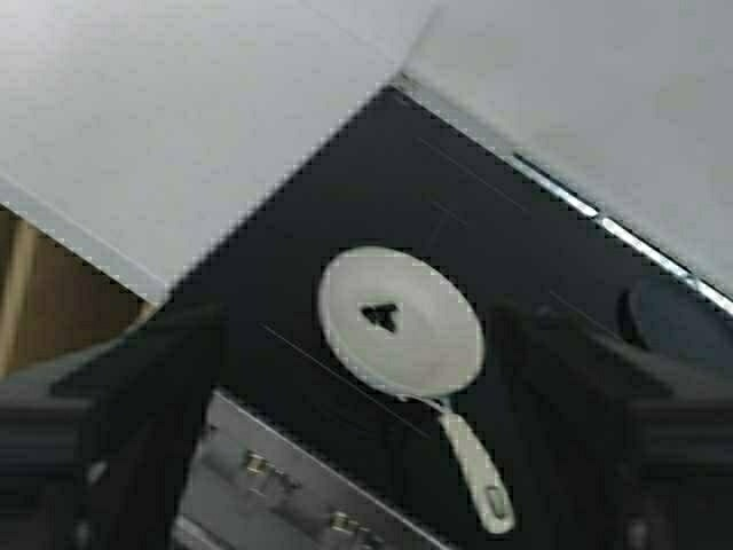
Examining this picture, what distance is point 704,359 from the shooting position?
3.075 ft

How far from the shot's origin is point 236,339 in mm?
632
